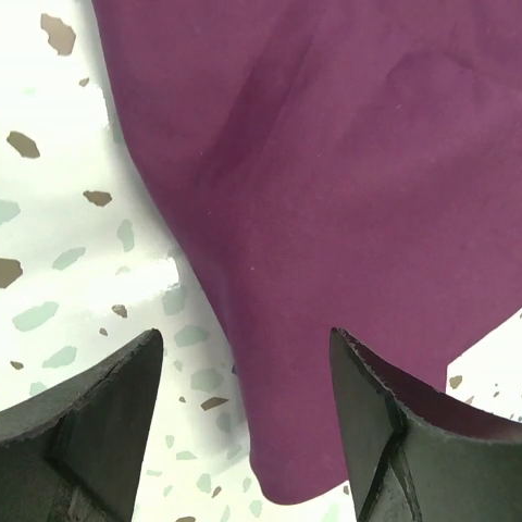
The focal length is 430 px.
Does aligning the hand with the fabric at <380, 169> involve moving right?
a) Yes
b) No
a)
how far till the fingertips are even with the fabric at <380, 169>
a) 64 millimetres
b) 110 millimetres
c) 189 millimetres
b)
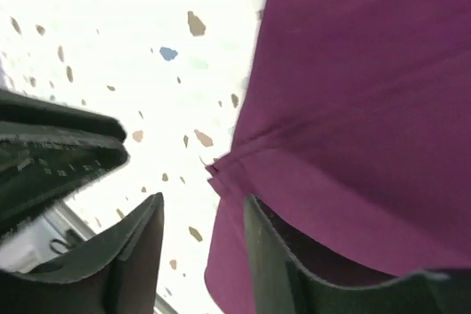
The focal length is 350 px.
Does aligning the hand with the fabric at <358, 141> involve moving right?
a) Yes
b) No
a)
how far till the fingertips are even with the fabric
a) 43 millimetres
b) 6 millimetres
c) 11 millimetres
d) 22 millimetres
d)
